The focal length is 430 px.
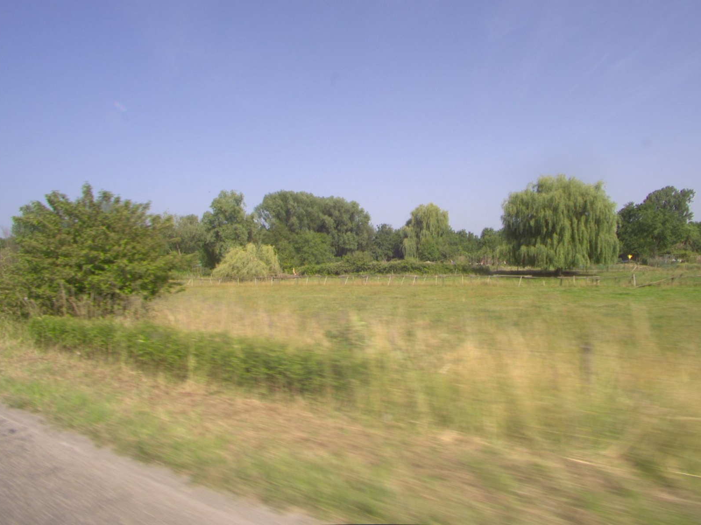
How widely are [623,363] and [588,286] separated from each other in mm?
35549

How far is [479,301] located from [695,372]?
69.2ft

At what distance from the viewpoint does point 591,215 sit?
51.8 m

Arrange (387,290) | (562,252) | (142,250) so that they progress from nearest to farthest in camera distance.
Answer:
(142,250)
(387,290)
(562,252)

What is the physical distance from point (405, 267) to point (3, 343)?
6231 cm

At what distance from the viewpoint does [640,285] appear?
40.7 m

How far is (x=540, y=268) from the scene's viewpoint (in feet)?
178

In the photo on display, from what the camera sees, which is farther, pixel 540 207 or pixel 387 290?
pixel 540 207

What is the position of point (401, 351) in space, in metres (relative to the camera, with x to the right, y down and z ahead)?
(1.59, 2.62, 13.09)

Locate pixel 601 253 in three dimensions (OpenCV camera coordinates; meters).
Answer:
(31.90, -1.11, 53.03)

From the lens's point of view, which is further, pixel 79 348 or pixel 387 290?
pixel 387 290

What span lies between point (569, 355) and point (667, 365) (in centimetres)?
248

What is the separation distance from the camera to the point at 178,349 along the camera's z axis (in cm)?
679

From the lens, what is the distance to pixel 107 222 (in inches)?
436

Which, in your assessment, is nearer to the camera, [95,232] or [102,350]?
[102,350]

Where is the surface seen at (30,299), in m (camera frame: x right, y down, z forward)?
(-7.08, 0.80, 9.92)

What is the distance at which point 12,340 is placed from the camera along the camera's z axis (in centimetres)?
1002

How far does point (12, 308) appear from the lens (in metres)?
11.2

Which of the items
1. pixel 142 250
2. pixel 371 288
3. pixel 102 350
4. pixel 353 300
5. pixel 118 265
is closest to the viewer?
pixel 102 350

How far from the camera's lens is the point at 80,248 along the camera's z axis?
11307mm

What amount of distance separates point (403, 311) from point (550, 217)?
36.4m

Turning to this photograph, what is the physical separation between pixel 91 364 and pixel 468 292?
36.0 m

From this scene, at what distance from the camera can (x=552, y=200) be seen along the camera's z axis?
53.4 meters
